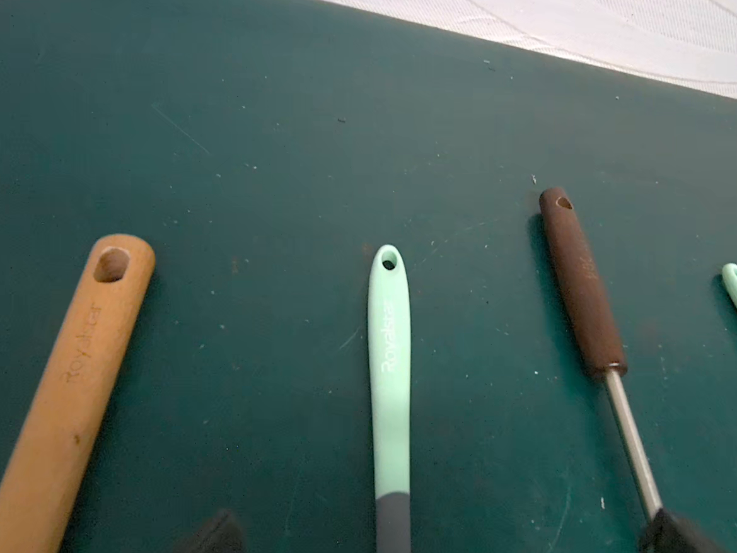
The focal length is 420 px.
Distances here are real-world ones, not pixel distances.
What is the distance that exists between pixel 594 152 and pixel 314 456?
0.905ft

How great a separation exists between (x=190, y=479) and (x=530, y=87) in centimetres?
34.2

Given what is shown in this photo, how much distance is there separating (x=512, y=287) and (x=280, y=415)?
126 mm

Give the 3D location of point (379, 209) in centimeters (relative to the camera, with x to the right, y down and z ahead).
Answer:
(0.8, -3.4, 24.0)

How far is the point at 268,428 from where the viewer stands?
165 mm

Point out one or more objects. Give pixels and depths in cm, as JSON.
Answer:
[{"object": "mint-and-grey handle", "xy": [389, 352], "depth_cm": 17.8}]

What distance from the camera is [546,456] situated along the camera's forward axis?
16.2cm

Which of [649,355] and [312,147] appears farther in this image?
[312,147]

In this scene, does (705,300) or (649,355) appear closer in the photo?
(649,355)

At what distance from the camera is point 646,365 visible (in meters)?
0.190

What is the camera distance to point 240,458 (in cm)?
15.9

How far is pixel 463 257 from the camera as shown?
8.82 inches

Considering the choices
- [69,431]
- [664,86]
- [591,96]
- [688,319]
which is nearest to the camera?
[69,431]

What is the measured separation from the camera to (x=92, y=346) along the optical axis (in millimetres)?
169

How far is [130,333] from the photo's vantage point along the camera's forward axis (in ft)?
0.597

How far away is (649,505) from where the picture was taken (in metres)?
0.145

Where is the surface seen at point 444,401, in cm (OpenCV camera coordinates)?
(3.3, 5.0, 17.4)

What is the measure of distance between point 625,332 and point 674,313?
0.040 meters
